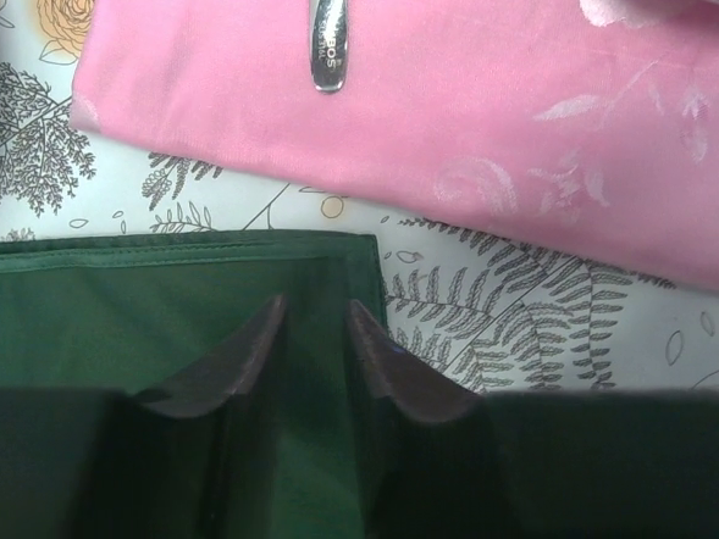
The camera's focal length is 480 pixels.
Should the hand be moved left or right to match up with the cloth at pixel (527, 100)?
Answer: Right, judging by the image.
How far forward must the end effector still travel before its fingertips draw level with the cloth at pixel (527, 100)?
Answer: I'd say 6.1 cm.
